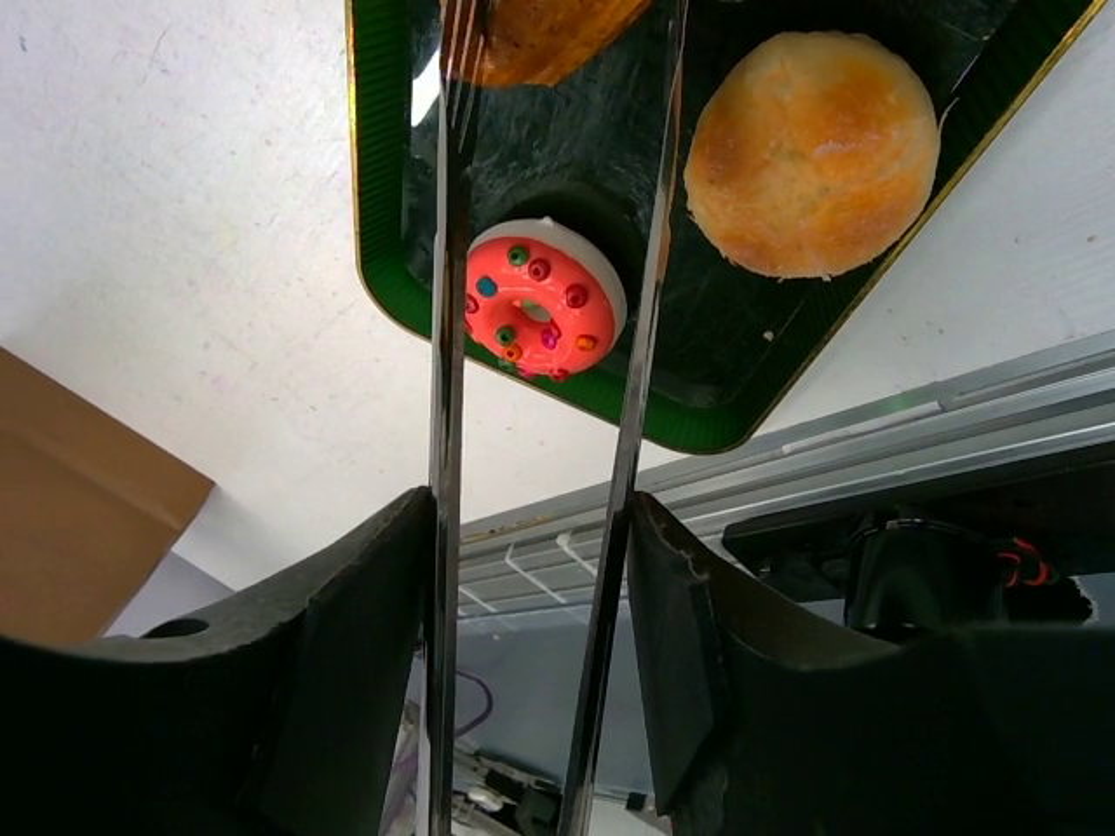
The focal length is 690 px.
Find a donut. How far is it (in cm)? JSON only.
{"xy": [544, 303], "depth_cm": 25.4}
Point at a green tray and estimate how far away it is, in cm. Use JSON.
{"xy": [392, 33], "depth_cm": 22.2}
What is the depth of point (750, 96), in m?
0.17
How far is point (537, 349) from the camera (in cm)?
27.7
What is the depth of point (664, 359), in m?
0.29
